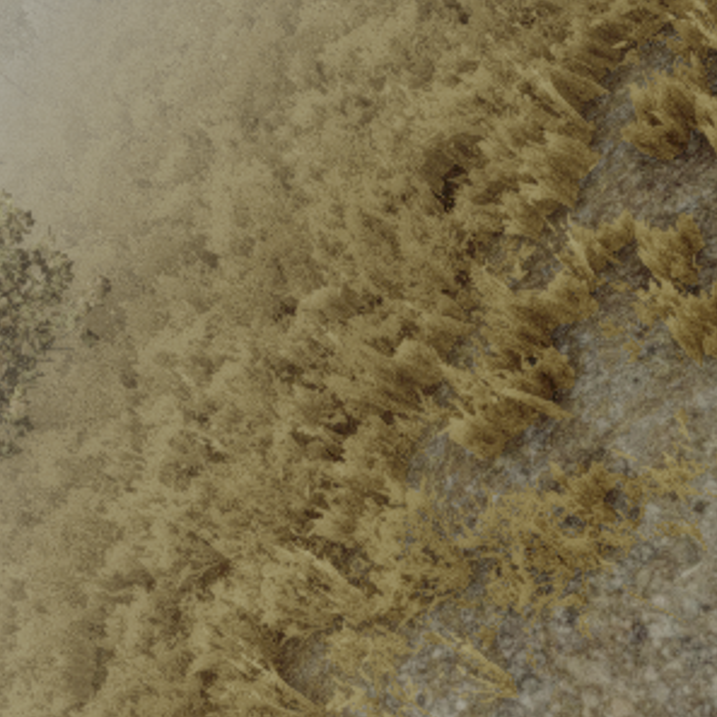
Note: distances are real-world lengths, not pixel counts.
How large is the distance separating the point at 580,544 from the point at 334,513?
1.82 m

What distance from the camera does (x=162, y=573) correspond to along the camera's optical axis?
550 cm

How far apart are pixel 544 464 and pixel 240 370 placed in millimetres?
2667

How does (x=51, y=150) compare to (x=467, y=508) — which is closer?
(x=467, y=508)

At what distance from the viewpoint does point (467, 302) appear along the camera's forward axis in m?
5.01

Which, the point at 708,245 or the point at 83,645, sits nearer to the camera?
the point at 708,245

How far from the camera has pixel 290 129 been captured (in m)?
8.02

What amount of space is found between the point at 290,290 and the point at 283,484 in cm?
196

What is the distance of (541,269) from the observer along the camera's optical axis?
4648mm

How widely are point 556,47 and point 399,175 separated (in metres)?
1.31

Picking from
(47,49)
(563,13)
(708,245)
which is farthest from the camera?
(47,49)

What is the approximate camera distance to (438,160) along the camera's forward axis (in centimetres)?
599

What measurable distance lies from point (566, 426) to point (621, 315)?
2.08 feet

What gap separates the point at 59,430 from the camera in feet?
26.1

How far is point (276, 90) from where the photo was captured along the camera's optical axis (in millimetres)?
8442

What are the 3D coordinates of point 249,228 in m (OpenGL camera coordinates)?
(-1.01, 1.17, -6.88)

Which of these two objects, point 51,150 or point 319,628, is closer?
point 319,628

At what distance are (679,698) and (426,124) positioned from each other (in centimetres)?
390

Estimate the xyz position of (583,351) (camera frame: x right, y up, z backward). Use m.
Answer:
(1.11, 0.04, -4.10)

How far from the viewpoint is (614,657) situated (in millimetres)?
3223

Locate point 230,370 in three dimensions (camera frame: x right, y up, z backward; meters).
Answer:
(-1.00, -0.09, -5.84)

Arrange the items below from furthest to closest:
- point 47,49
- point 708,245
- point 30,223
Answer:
point 47,49
point 30,223
point 708,245

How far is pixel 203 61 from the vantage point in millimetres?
11054
